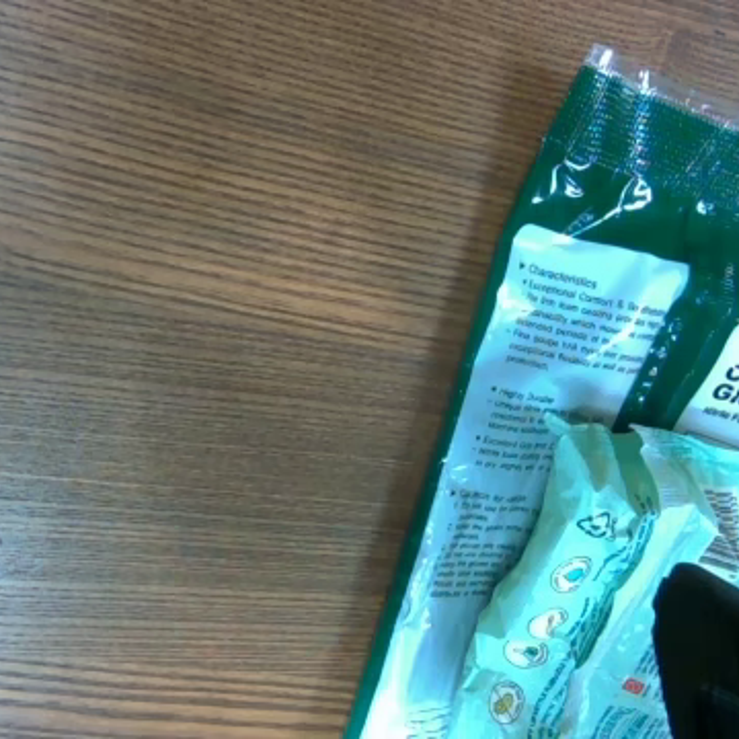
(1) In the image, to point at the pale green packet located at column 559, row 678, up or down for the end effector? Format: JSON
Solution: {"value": "down"}
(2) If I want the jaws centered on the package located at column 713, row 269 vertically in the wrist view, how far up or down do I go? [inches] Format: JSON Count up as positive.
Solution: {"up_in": 0.6}
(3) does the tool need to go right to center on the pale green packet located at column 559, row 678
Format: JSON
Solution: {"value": true}
